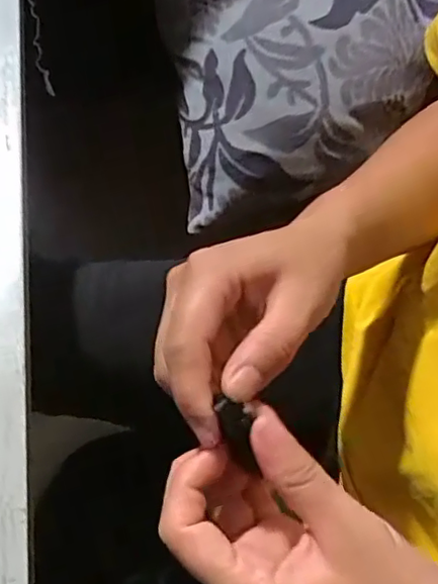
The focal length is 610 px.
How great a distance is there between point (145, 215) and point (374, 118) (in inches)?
10.27

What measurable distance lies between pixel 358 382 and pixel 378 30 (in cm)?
37.3

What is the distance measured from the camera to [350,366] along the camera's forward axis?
0.44m

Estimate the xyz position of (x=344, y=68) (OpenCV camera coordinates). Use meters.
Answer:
(0.119, -0.214, 0.611)

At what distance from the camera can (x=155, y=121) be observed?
701 mm

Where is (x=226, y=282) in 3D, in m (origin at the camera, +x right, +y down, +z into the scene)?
(0.002, -0.003, 0.253)

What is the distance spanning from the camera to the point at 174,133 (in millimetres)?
700

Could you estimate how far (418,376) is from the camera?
0.37 metres

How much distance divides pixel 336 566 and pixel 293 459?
0.134 ft

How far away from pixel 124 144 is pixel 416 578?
582 millimetres

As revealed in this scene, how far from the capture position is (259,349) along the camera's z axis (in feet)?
0.81

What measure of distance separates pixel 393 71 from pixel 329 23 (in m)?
0.08

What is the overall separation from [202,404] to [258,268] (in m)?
0.07

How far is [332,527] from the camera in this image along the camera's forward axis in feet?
0.74

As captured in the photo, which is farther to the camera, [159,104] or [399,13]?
[159,104]

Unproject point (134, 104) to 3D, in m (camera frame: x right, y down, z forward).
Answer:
(-0.099, -0.213, 0.703)

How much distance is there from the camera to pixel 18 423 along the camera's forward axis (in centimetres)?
32.8

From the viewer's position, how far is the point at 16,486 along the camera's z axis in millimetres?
313

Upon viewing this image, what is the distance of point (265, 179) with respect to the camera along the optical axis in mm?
634
